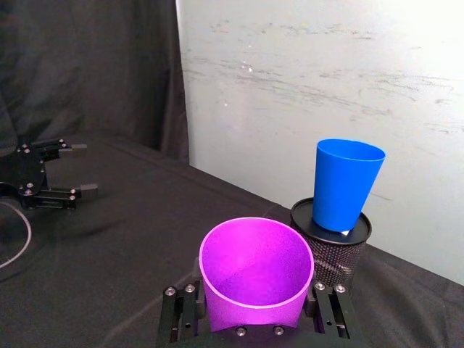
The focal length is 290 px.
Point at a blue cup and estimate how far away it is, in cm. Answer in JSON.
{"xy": [349, 164], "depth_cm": 24.7}
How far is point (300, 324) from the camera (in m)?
0.293
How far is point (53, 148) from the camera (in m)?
0.365
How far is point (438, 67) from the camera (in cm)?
50.7
